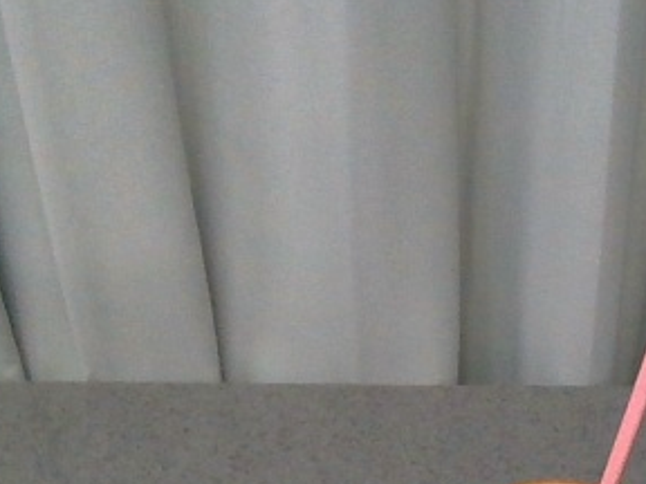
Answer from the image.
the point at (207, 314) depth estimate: 64cm
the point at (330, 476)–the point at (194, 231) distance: 19cm
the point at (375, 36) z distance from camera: 53cm
